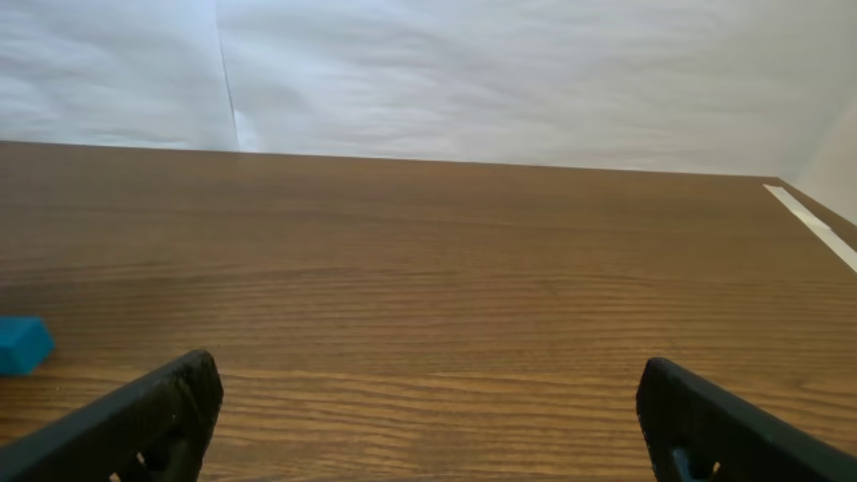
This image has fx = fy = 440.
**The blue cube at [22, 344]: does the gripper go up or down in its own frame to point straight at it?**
down

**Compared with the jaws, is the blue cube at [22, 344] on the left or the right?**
left

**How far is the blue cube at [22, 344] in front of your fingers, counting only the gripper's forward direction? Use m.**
0.140 meters

